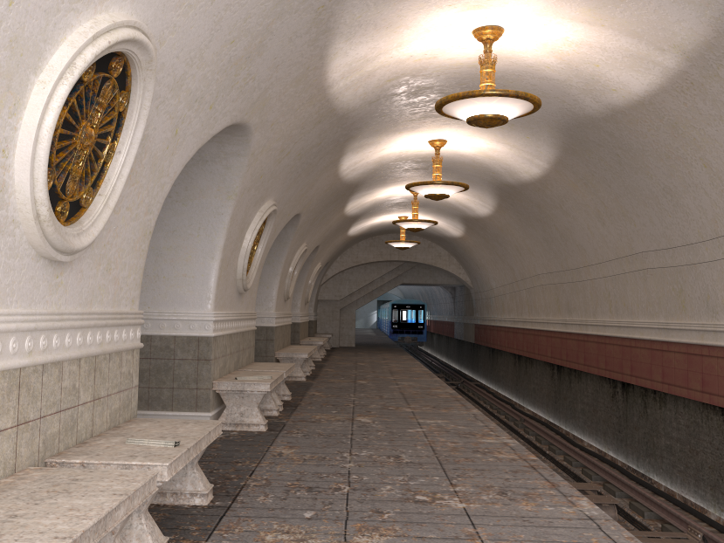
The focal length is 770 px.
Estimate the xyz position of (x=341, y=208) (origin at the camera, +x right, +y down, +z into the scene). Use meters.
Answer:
(-0.43, -1.34, 16.31)

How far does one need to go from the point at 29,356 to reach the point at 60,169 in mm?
878

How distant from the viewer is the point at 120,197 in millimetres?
4528

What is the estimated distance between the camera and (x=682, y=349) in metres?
9.93

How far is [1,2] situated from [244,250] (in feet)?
21.3

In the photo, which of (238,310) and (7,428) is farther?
(238,310)

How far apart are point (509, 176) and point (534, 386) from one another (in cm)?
677

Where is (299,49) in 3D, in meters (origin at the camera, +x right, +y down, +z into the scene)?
(-0.50, -1.79, 6.20)

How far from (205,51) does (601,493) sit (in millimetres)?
8271

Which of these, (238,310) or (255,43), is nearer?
(255,43)

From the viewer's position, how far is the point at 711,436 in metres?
9.34

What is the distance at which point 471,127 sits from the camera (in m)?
11.4

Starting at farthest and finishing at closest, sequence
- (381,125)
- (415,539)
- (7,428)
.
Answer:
(381,125) > (415,539) > (7,428)

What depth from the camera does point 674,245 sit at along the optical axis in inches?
384

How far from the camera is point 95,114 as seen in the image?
3.72m

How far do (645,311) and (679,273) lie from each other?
4.58ft

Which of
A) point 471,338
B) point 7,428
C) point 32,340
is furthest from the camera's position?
point 471,338

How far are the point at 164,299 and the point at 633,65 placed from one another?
5.22 metres

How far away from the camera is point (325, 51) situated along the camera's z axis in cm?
664

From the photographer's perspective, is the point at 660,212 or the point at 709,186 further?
the point at 660,212

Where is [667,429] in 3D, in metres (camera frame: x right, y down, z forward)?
(4.10, 2.11, 10.63)

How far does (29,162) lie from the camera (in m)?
3.15

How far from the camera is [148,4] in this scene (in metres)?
3.75
